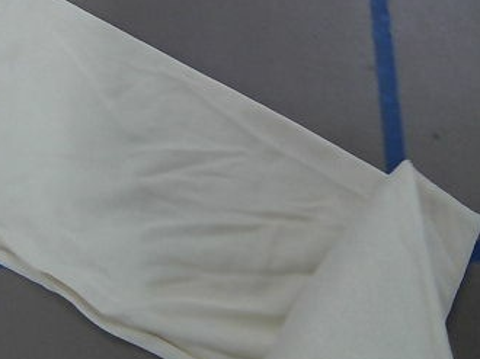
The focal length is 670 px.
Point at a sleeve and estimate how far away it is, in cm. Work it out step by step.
Position in the image: (290, 272)
Edge pixels: (143, 347), (259, 104)
Apparent size = √((259 - 143)² + (347 - 104)²) = 269 px
Actual size ≈ 13.8 cm
Depth = focal length × actual size / apparent size = 670 × 13.8 / 269 = 34.4 cm
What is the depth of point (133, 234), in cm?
35.6
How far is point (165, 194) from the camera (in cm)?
36.0
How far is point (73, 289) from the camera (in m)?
0.352
